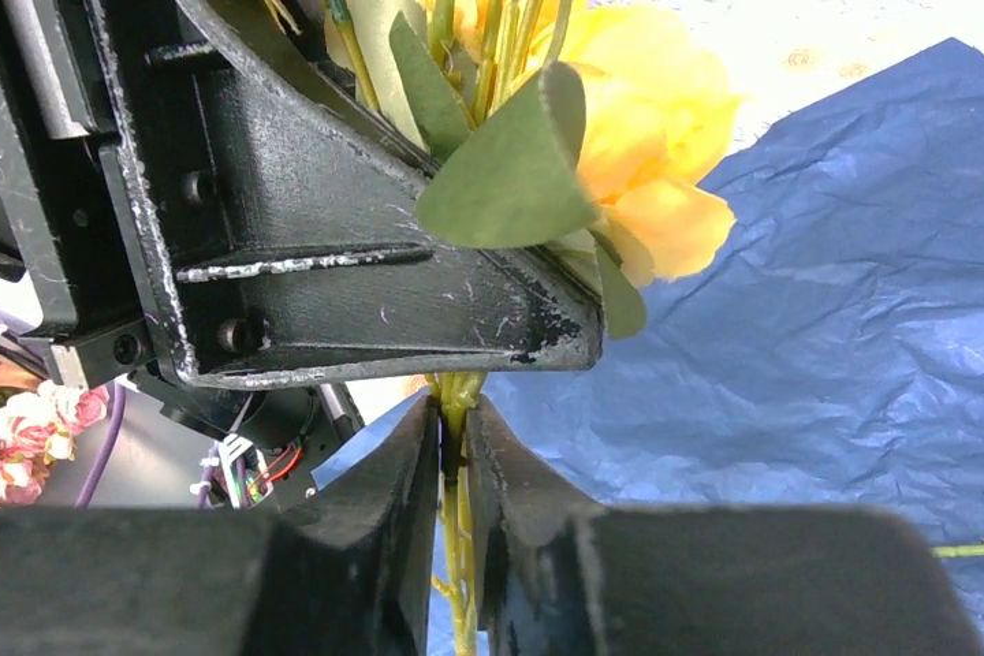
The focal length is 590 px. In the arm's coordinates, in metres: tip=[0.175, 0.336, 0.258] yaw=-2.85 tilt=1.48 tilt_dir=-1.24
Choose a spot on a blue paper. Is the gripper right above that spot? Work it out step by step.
Blue paper: at (817, 381)
Where the gripper would land: (452, 407)
Offset right in the picture ≈ 0.115 m
Offset up in the picture ≈ 0.100 m
Picture right, in the arm's axes = (cos(yaw), sin(yaw)) = (cos(-2.85), sin(-2.85)) = (-0.958, -0.287)
Picture up, in the arm's axes = (-sin(yaw), cos(yaw)) = (0.287, -0.958)
Move = offset right * picture right + offset up * picture up = 0.115 * (-0.958, -0.287) + 0.100 * (0.287, -0.958) = (-0.081, -0.129) m
Goal = tip + move = (0.175, 0.336) + (-0.081, -0.129) = (0.094, 0.207) m
Length of the move = sqrt((-0.081)^2 + (-0.129)^2) = 0.152 m
Lined up (within 0.02 m)? 0.152 >= 0.02, so no
